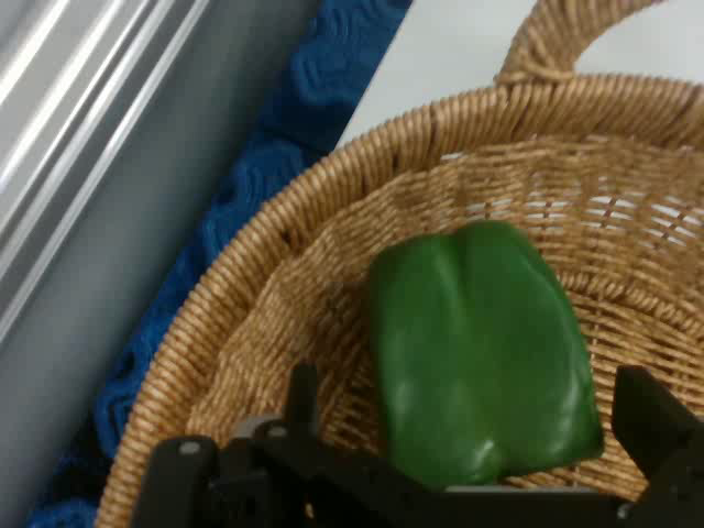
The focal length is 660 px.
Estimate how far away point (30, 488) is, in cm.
49.7
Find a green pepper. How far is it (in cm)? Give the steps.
Pixel: (485, 373)
Edges: (455, 232), (501, 476)
Apparent span = sqrt((501 - 455)^2 + (476 - 232)^2) = 248 px
Physical span ≈ 7.2 cm
Depth = focal length * physical span / apparent span = 660 * 7.2 / 248 = 19.2 cm
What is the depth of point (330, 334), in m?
0.24
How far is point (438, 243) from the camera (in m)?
0.20
